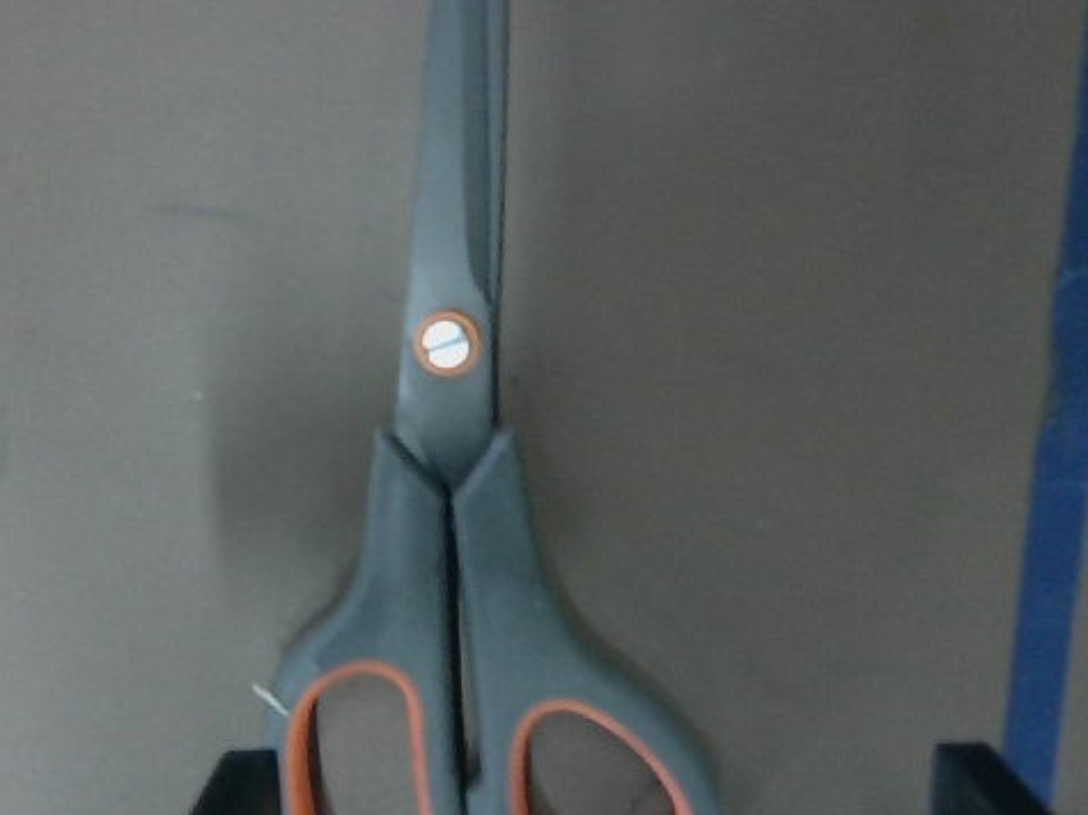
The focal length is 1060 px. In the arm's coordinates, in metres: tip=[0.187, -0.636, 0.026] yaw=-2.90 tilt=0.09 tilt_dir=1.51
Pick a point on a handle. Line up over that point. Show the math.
Handle: at (533, 666)
Going straight down, the gripper lands at: (590, 687)
Error right in the picture ≈ -0.009 m
Error up in the picture ≈ 0.004 m
Picture right, in the arm's axes = (cos(yaw), sin(yaw)) = (cos(-2.90), sin(-2.90)) = (-0.971, -0.239)
Picture up, in the arm's axes = (-sin(yaw), cos(yaw)) = (0.239, -0.971)
Move = error right · picture right + error up · picture up = -0.009 · (-0.971, -0.239) + 0.004 · (0.239, -0.971) = (0.010, -0.002) m
Target = tip + move = (0.187, -0.636) + (0.010, -0.002) = (0.197, -0.638) m
Distance to move = √(0.010² + (-0.002)²) = 0.010 m
Lined up before the move (within 0.02 m)? 0.010 < 0.02, so yes
